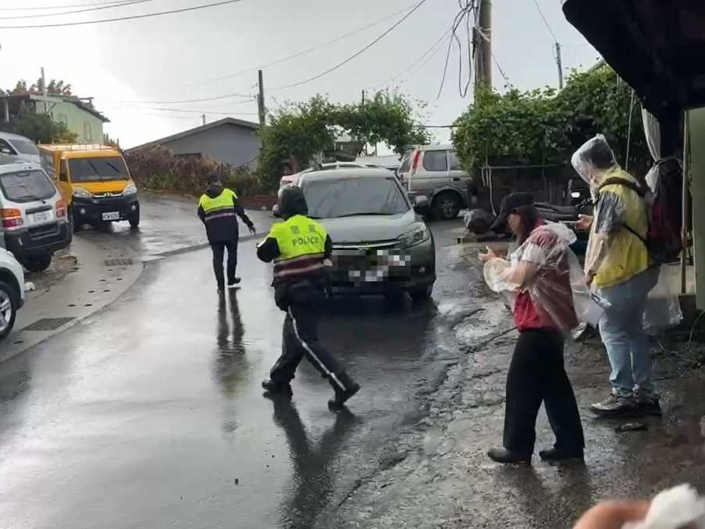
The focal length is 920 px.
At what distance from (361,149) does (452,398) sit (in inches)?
1015

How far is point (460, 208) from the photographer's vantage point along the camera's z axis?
22.5 m

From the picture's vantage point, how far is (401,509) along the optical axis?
5130mm

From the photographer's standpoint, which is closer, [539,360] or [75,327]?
[539,360]

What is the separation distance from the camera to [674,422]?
6.26 metres

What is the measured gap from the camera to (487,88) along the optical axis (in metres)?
18.9

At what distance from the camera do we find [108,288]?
1425 centimetres

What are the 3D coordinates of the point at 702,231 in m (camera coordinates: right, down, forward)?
(2.89, -0.27, 7.77)

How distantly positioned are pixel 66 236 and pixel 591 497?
40.9 feet

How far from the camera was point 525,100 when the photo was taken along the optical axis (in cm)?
1774

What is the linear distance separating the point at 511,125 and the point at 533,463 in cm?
1251

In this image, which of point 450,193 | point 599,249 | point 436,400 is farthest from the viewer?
point 450,193

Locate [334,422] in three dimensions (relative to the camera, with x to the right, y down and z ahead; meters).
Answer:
(-0.14, 1.16, 6.80)

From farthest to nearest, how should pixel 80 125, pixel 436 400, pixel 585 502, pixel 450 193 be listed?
pixel 80 125 > pixel 450 193 > pixel 436 400 > pixel 585 502

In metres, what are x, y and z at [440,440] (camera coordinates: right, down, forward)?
(0.60, 1.20, 6.31)

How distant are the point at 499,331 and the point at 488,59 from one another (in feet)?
37.5

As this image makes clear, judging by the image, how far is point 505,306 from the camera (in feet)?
35.4

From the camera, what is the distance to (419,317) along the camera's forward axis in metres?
10.5

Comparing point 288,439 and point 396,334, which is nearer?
point 288,439

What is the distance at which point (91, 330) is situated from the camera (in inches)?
424

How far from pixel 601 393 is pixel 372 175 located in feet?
19.3

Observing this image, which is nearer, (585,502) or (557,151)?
(585,502)

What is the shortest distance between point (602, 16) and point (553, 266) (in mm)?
1455
